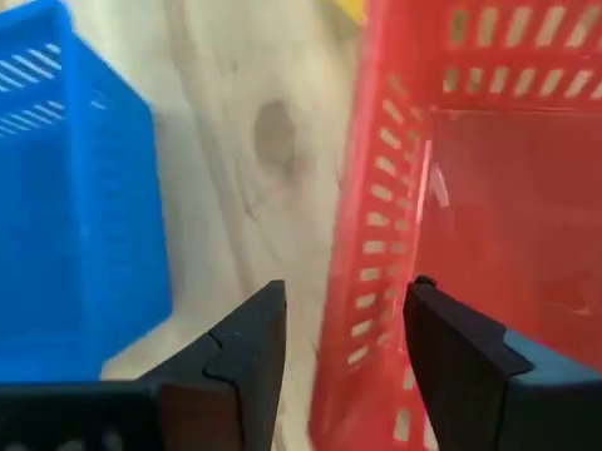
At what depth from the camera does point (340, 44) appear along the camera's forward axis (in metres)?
0.148

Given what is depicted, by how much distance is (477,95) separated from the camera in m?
0.125

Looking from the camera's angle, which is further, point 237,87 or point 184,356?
point 237,87

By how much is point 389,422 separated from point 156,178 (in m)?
0.122

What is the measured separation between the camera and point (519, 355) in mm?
66

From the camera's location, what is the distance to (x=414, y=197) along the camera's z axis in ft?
0.429

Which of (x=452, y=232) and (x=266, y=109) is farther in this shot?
(x=266, y=109)

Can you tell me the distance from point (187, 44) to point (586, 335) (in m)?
0.177

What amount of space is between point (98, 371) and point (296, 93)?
111 millimetres

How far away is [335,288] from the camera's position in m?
0.084

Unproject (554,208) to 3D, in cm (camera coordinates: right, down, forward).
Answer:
(7.9, -0.5, 12.4)

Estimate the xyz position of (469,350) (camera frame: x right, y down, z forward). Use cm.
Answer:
(3.0, 2.2, 7.1)

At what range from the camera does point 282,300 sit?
0.092 m

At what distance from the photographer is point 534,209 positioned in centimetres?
12.5

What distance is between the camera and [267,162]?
153 millimetres

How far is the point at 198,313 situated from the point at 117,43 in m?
0.122

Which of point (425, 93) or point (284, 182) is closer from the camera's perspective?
point (425, 93)

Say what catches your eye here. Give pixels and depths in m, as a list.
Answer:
- blue basket (14,199): 0.184 m
